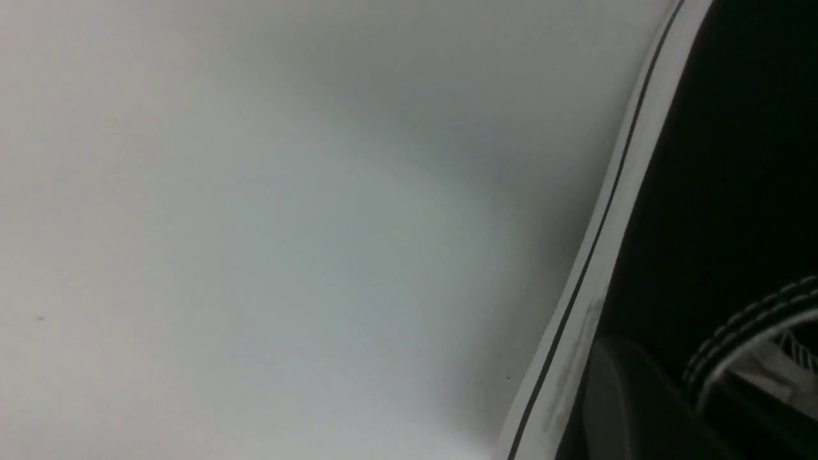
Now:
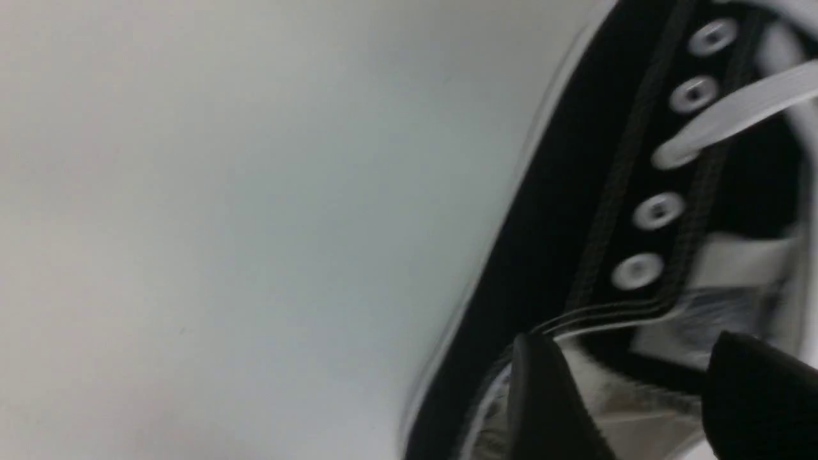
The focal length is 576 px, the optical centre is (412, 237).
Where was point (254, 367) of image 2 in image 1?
[162, 356]
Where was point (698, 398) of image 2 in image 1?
on the gripper
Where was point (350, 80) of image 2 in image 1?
out of view
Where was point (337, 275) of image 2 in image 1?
[282, 229]
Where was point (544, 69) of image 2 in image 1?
out of view
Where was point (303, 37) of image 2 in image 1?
out of view
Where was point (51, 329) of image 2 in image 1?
out of view
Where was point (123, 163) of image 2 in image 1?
out of view
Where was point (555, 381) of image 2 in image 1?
on the gripper
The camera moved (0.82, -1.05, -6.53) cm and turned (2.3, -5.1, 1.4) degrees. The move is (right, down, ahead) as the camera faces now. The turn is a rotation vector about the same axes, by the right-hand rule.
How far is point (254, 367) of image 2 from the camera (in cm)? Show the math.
In image 1: (162, 356)
Lens distortion: small
With the camera's turn undone = (162, 356) rotated by (-2.3, 5.1, -1.4) degrees = (222, 381)
Disparity in x = 222 − 254 = -32 px
Pixels from centre = 222 − 412 = -190 px
Depth = (focal length × move right − pixels from centre × move ahead) ÷ disparity = (576 × 0.82 − (-190) × (-6.53)) ÷ (-32) = (472.32 − 1240.7) ÷ (-32) = -768.38 ÷ (-32) = 24.0 cm
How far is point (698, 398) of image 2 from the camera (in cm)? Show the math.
In image 1: it moves with the camera, so can't triangulate
Depth by eye ≈ 16.6 cm
